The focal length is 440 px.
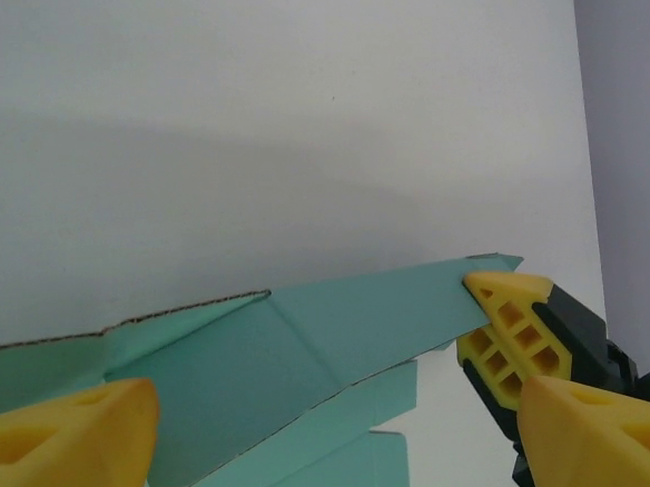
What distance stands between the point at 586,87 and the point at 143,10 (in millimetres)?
618

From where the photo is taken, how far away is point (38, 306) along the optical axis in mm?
168

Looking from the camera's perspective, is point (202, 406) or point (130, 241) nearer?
point (202, 406)

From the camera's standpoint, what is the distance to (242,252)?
232 mm

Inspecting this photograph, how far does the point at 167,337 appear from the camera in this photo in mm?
126

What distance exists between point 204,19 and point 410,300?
174mm

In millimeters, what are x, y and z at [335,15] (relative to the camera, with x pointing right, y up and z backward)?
(7, 151, -285)

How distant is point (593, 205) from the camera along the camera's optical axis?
61.8cm

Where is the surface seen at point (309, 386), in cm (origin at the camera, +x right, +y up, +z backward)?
(-0.4, -4.1, -12.5)

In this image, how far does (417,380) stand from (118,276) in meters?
0.224

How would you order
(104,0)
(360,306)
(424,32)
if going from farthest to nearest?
(424,32) → (104,0) → (360,306)

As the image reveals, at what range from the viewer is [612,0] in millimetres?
570

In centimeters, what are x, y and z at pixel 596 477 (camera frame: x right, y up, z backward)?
(4.2, -3.6, -6.8)

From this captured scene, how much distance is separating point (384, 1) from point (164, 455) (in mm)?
324

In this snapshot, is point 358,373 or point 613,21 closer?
point 358,373

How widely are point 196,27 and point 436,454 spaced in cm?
32.9

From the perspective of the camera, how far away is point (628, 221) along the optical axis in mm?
601

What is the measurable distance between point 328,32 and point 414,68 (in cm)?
9.3

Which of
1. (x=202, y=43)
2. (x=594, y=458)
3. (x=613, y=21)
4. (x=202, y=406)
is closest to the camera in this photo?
(x=594, y=458)

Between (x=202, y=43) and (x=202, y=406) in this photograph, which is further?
(x=202, y=43)

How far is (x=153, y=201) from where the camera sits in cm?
20.0

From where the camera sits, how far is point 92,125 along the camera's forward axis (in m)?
0.183

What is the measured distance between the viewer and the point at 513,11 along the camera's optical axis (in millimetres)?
456
